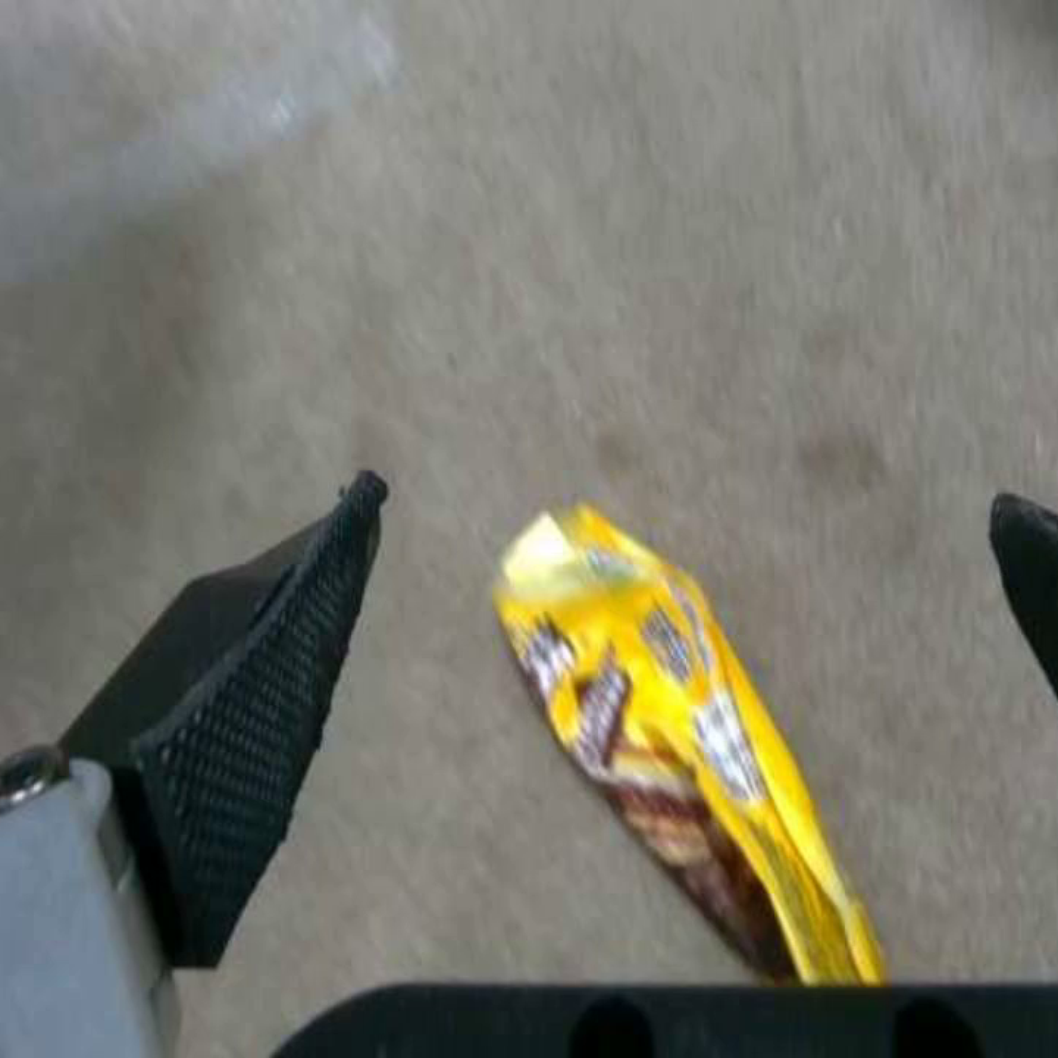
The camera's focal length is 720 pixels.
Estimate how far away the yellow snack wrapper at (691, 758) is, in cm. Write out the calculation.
Real size ≈ 6.4 cm
Endpoints: (611, 803), (768, 717)
Apparent size = √((768 - 611)² + (803 - 717)²) = 179 px
Depth = focal length × real size / apparent size = 720 × 6.4 / 179 = 25.7 cm
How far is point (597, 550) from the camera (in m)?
0.287
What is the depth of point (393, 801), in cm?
26.9
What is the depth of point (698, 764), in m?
0.259
